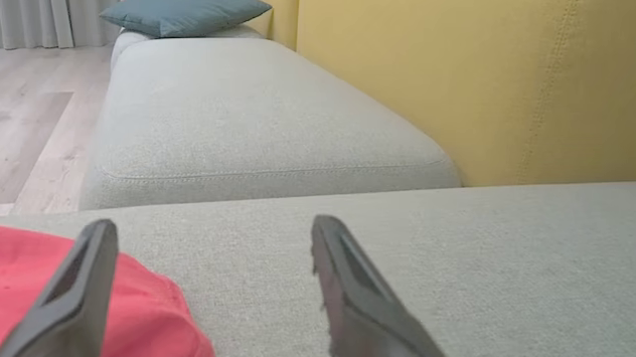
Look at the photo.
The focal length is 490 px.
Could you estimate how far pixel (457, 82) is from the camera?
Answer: The range from the camera to pixel (457, 82) is 33.9 in.
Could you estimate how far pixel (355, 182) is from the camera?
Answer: The range from the camera to pixel (355, 182) is 28.4 in.
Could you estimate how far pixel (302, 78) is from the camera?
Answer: The range from the camera to pixel (302, 78) is 43.1 in.
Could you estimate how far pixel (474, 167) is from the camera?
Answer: The range from the camera to pixel (474, 167) is 32.6 in.
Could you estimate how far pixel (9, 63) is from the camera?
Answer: The range from the camera to pixel (9, 63) is 108.1 in.
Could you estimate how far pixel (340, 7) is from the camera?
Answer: The range from the camera to pixel (340, 7) is 52.4 in.
